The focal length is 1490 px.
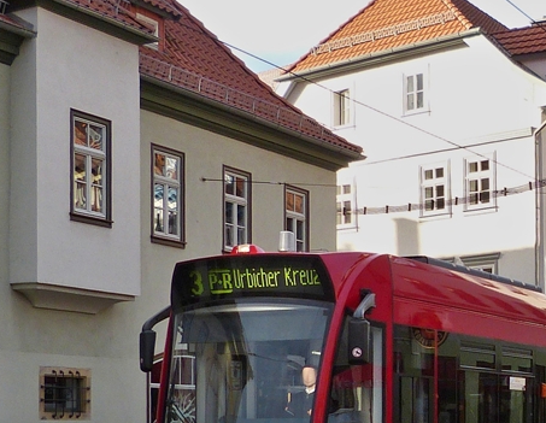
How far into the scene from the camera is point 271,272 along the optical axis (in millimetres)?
13631

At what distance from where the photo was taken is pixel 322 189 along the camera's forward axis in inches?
1188

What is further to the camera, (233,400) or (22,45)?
(22,45)

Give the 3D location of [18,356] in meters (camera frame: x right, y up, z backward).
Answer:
(-3.58, -2.04, -21.47)

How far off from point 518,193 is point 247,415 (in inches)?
1002

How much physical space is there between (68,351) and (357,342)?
10291 millimetres

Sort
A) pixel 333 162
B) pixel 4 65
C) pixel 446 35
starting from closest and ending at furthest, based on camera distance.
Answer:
pixel 4 65 → pixel 333 162 → pixel 446 35

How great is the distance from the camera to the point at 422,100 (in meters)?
40.2

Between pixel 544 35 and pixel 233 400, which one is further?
pixel 544 35

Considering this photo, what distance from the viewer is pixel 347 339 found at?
43.0ft

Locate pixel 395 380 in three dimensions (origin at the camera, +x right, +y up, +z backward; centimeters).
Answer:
(114, -156, -1378)

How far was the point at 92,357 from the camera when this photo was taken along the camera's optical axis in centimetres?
2319

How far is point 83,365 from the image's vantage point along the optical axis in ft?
75.4

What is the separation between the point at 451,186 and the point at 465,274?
2394cm

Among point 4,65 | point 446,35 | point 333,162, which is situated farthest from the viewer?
point 446,35

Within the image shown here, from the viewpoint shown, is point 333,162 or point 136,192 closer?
point 136,192

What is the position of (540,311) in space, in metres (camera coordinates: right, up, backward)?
(3.18, -1.19, -17.53)

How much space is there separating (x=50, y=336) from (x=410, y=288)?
30.2 ft

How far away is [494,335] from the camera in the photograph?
52.8 feet

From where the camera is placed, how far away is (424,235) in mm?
40077

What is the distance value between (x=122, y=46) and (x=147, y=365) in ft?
31.3

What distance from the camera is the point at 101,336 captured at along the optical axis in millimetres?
23426

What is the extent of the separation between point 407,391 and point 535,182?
23974 mm
